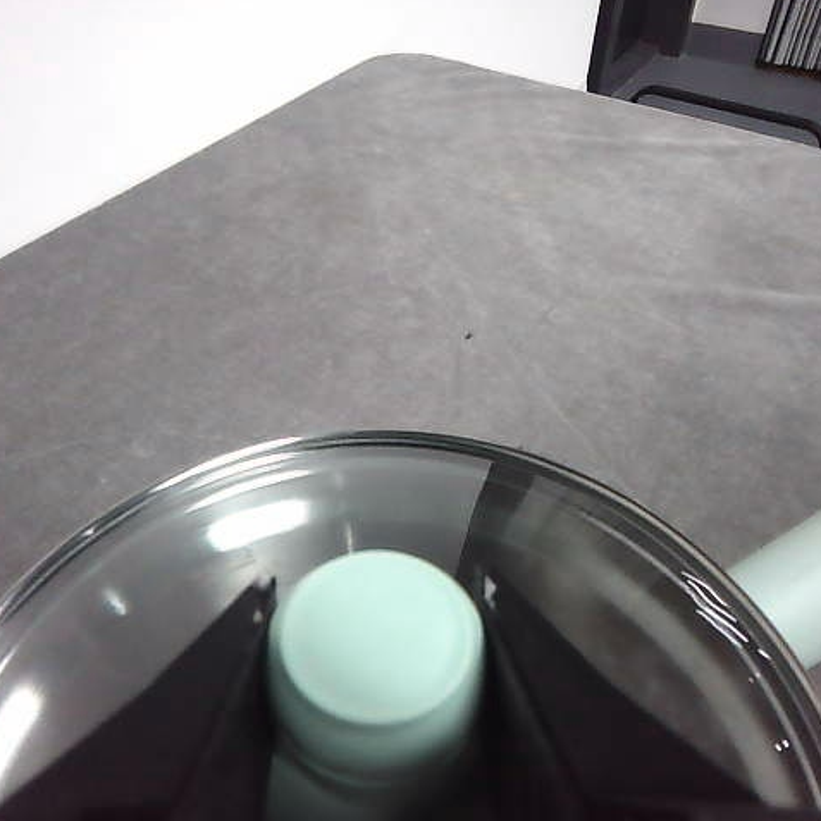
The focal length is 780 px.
range to the smooth round knob seen at <376, 641>:
10.4 cm
the smooth round knob seen at <376, 641> est. width:
2.8 cm
